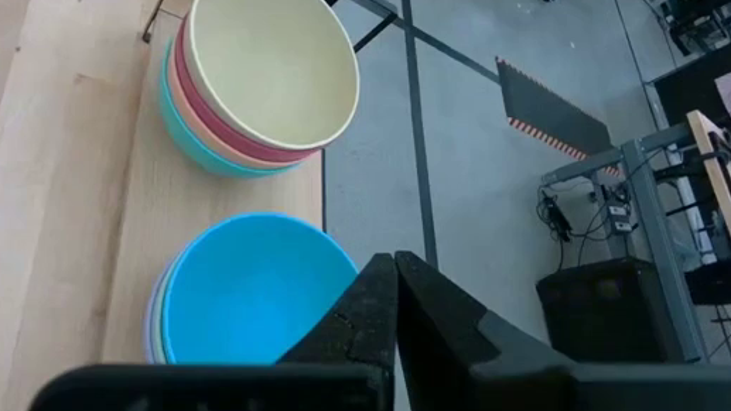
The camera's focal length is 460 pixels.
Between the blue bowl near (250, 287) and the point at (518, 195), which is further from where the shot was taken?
I'd go with the point at (518, 195).
